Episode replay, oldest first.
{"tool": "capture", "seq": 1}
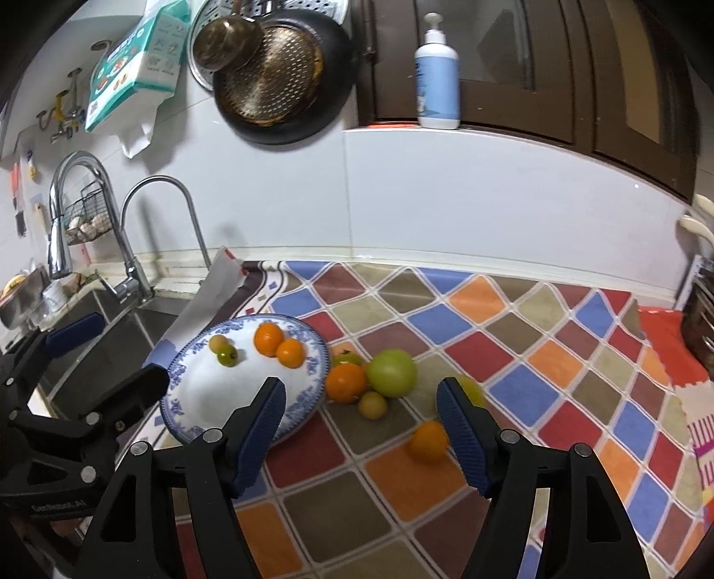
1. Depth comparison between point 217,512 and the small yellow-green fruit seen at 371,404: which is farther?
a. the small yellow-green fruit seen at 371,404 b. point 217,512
a. the small yellow-green fruit seen at 371,404
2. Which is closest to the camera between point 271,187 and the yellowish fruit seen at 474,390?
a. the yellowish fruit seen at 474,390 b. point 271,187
a. the yellowish fruit seen at 474,390
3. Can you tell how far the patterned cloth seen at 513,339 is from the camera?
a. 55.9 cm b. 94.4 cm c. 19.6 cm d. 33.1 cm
d. 33.1 cm
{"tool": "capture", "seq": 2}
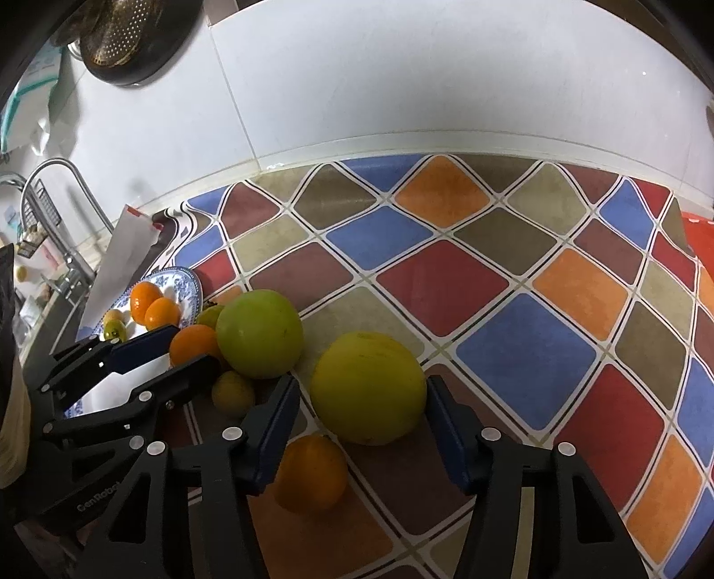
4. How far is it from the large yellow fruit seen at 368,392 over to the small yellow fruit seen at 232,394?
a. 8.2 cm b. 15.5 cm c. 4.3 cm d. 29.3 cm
a. 8.2 cm
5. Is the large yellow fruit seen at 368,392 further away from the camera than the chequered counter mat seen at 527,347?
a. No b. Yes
a. No
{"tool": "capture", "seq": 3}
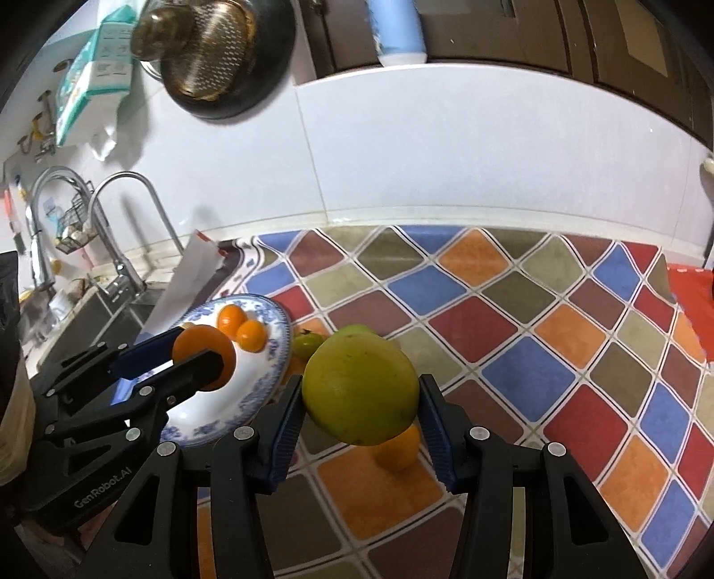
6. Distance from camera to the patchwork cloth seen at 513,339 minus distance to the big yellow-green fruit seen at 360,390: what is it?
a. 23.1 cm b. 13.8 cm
b. 13.8 cm
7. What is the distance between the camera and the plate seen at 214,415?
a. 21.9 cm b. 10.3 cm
a. 21.9 cm
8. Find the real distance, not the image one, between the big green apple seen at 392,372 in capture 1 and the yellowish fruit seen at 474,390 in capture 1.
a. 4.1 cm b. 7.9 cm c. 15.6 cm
b. 7.9 cm
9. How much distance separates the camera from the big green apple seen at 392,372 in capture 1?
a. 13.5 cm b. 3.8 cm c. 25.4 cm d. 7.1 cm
c. 25.4 cm
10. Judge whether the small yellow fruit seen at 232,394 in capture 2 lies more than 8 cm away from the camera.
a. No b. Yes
b. Yes
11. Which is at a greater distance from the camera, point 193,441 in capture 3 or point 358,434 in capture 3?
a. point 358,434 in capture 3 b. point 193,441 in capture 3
b. point 193,441 in capture 3
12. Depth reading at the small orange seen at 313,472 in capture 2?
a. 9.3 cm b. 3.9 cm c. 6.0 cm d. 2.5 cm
a. 9.3 cm
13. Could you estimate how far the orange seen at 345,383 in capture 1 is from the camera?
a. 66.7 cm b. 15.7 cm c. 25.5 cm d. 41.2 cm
c. 25.5 cm
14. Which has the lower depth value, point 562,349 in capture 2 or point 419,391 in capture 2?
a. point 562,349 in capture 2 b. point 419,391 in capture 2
b. point 419,391 in capture 2
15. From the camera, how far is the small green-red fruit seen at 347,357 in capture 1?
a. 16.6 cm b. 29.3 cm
b. 29.3 cm
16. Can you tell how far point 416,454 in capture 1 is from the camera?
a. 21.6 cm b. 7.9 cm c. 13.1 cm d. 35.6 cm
a. 21.6 cm
